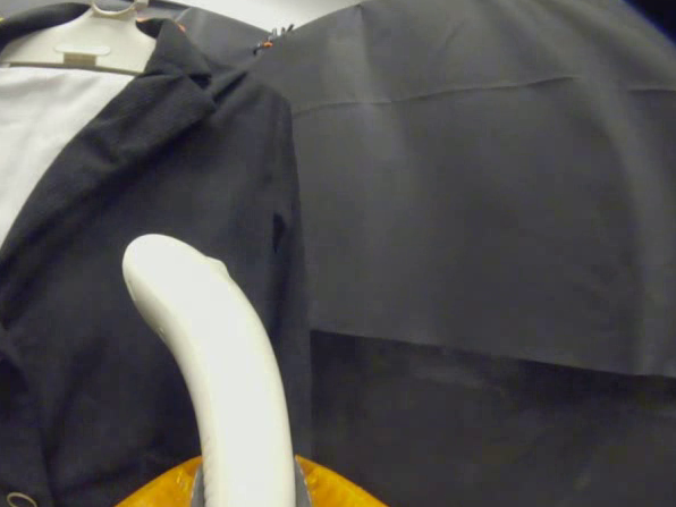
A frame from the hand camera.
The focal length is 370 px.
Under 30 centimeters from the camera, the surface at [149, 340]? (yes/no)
Yes.

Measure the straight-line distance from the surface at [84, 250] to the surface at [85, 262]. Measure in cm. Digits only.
0.9

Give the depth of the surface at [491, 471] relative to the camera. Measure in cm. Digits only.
32.3

